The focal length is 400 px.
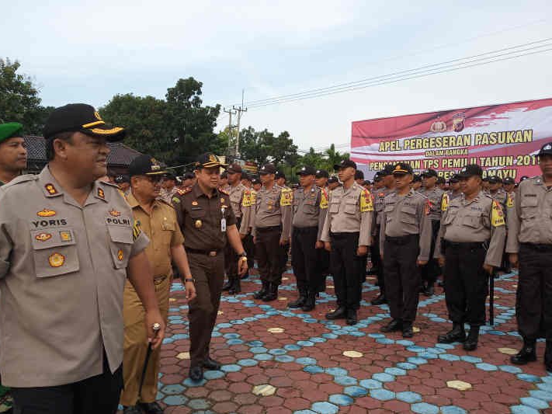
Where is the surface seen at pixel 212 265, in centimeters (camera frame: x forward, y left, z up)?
(388, 62, -57)

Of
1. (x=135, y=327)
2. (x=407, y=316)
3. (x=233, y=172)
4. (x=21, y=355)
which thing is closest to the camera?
(x=21, y=355)

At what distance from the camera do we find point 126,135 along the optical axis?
6.33 feet

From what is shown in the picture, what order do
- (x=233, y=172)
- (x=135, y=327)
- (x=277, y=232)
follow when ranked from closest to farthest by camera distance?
1. (x=135, y=327)
2. (x=277, y=232)
3. (x=233, y=172)

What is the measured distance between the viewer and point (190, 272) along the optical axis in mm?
3671

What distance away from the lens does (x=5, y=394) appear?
7.76ft

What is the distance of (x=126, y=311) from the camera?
9.58 ft

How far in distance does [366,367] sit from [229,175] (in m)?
5.82

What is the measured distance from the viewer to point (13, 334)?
153 centimetres

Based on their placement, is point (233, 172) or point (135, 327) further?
point (233, 172)

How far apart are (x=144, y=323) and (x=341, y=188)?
3.70m

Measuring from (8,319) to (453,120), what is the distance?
17.0 metres

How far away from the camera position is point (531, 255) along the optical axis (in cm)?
423

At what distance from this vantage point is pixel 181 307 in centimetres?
618

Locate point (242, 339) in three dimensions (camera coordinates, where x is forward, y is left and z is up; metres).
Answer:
(4.82, 0.41, -1.60)

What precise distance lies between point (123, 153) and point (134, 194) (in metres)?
34.7

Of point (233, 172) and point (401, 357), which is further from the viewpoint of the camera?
point (233, 172)

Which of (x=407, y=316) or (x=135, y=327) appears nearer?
(x=135, y=327)

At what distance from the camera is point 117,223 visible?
6.03ft

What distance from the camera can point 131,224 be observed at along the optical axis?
193cm

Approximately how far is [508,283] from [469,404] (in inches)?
242

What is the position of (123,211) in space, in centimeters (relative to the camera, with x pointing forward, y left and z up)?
(194, 75, -2)

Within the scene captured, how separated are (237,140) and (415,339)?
36800mm
